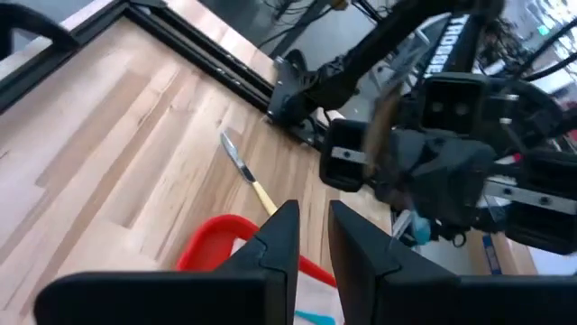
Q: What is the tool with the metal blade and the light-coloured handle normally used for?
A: It is normally used for cutting things.
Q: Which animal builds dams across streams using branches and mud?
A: The beaver
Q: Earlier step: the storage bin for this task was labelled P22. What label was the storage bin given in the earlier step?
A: The storage bin was labelled P22.
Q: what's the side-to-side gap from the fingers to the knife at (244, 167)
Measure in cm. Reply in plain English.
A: I'd say 9.3 centimeters to the left.
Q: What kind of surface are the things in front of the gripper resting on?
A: They are resting on a light wooden tabletop with a striped grain.
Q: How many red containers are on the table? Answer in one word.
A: One
